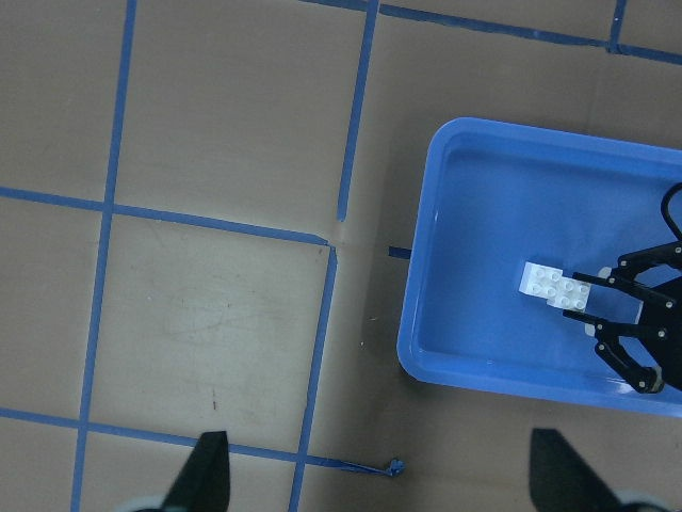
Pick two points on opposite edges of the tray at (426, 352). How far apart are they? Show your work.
True size ≈ 26.4 cm
Edges: (536, 398), (576, 134)
Apparent size = √((576 − 536)² + (398 − 134)²) = 267 px
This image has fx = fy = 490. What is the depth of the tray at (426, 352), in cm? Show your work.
Depth = focal length × true size / apparent size = 490 × 26.4 / 267 = 48.4 cm
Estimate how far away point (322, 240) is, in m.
0.517
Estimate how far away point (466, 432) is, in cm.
53.4
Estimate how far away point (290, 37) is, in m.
0.499
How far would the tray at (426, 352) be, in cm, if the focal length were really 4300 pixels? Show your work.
Depth = focal length × true size / apparent size = 4300 × 26.4 / 267 = 425.2 cm
